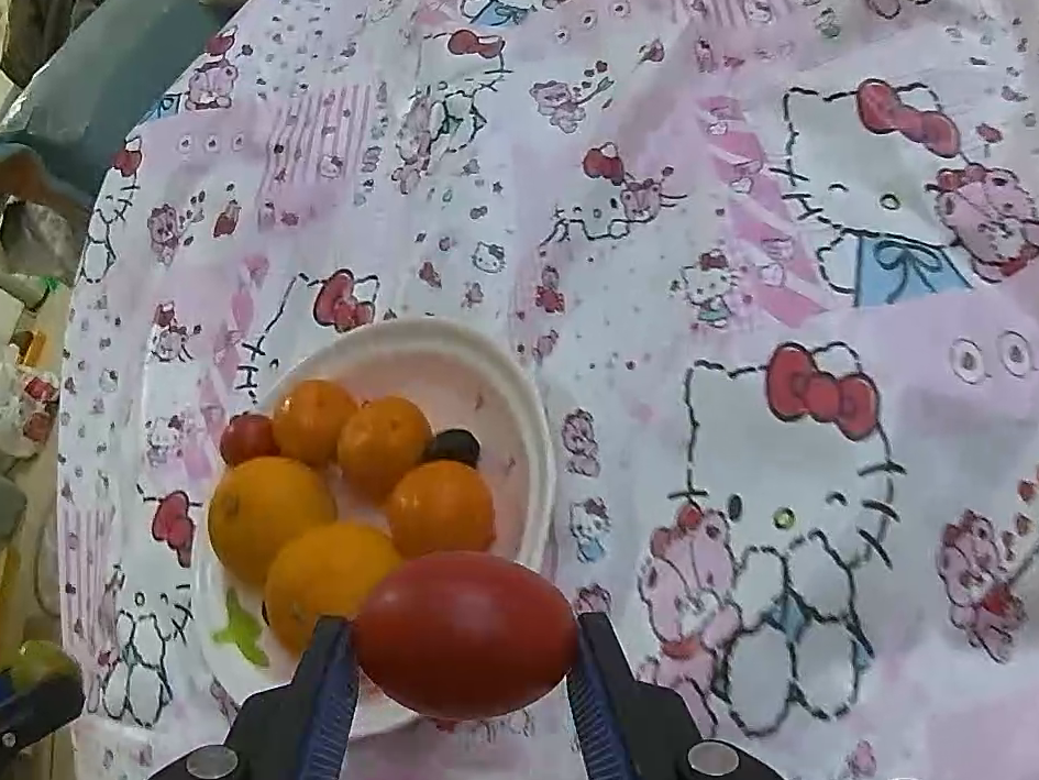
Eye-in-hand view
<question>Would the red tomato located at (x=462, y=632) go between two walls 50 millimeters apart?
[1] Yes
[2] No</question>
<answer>[1] Yes</answer>
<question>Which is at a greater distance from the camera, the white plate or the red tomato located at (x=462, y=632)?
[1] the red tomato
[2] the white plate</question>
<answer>[2] the white plate</answer>
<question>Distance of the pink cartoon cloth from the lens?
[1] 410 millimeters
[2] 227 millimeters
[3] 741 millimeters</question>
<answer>[2] 227 millimeters</answer>
